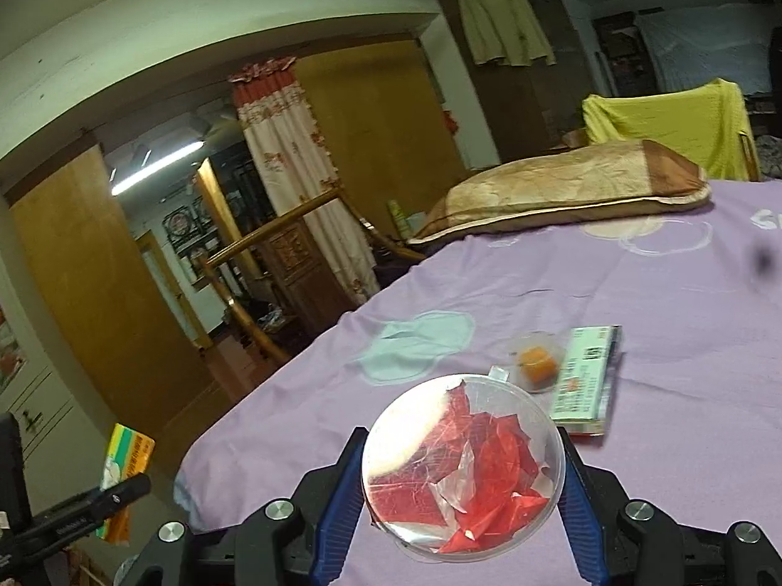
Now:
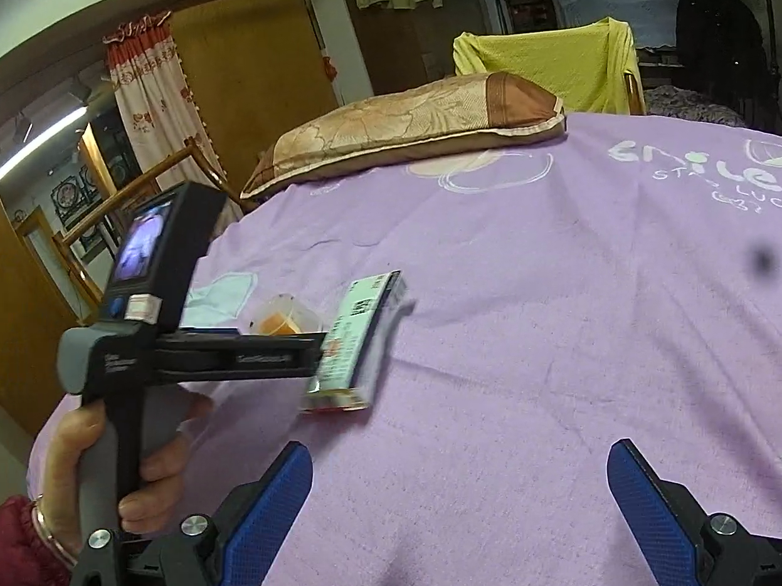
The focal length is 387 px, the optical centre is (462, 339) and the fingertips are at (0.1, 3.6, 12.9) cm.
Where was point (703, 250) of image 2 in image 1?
out of view
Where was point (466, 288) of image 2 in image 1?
[674, 337]
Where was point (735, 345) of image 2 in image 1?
out of view
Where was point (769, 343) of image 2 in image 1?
out of view
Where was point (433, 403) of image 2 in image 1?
[664, 423]
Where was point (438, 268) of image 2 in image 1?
[651, 319]
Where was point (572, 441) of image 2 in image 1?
[777, 436]
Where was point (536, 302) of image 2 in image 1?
[731, 346]
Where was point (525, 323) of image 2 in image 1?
[726, 361]
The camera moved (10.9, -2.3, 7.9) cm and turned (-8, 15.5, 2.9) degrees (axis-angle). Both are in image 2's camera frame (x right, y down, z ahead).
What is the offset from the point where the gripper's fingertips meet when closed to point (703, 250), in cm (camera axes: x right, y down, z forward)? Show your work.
Same point in image 1: out of view, so can't triangulate
Estimated depth ~ 25.4 cm
Right of the camera ~ 18.9 cm
Down from the camera ~ -7.0 cm
Offset = (right, down, depth) - fingertips = (18.9, -7.0, 25.4) - (0.1, 3.6, 12.9) = (18.8, -10.6, 12.5) cm
Between the fingers? no
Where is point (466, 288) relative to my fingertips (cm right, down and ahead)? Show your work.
Same point in image 1: (674, 337)
Lens distortion: too large to triangulate
Estimated depth ~ 28.1 cm
Right of the camera = (x - centre x) * depth / focal length = (466 - 462) * 28.1 / 387 = 0.3 cm
Down from the camera = (y - centre y) * depth / focal length = (288 - 339) * 28.1 / 387 = -3.7 cm
Offset = (right, down, depth) - fingertips = (0.3, -3.7, 28.1) - (0.1, 3.6, 12.9) = (0.2, -7.3, 15.2) cm
Between the fingers? no
